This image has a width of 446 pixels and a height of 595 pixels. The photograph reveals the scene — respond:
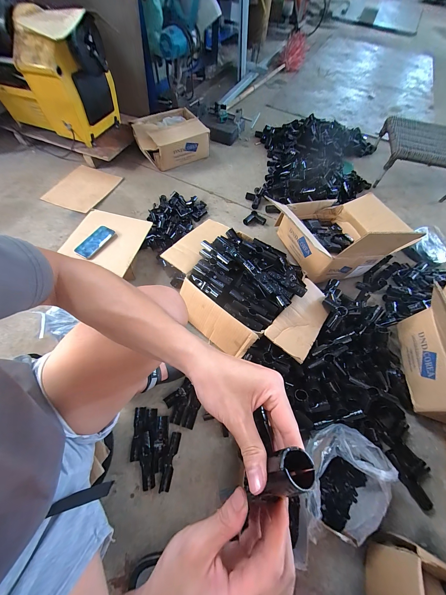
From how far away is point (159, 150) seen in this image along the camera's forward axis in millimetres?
1089

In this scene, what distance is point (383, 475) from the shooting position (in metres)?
0.500

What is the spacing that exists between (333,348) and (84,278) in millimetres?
662

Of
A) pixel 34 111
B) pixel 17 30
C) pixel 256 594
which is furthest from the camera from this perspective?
pixel 34 111

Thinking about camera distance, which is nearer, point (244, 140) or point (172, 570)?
point (172, 570)

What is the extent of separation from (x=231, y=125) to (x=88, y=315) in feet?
5.037

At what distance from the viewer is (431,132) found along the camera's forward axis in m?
1.180

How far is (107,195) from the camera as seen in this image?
3.484 feet

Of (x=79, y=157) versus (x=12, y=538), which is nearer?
(x=12, y=538)

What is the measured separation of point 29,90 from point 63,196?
0.513 meters

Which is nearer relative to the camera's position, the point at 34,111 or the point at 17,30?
the point at 17,30

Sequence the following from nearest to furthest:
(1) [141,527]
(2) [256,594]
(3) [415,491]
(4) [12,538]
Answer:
(2) [256,594] < (4) [12,538] < (1) [141,527] < (3) [415,491]

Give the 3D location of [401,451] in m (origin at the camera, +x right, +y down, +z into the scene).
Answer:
(0.521, 0.449, 0.625)

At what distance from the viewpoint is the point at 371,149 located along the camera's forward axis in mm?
1350

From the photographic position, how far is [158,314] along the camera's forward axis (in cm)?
25.9

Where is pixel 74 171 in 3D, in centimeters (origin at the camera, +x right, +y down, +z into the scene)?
(-83.0, -70.4, 120.2)

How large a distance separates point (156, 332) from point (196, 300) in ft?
1.525

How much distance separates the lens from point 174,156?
3.730 ft

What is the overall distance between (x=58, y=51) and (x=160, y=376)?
141.6 centimetres

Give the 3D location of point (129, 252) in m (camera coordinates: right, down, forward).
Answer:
(-0.340, -0.163, 0.781)

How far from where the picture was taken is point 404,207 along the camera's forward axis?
3.963ft

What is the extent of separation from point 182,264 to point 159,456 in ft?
1.845

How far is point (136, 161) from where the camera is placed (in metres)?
1.192
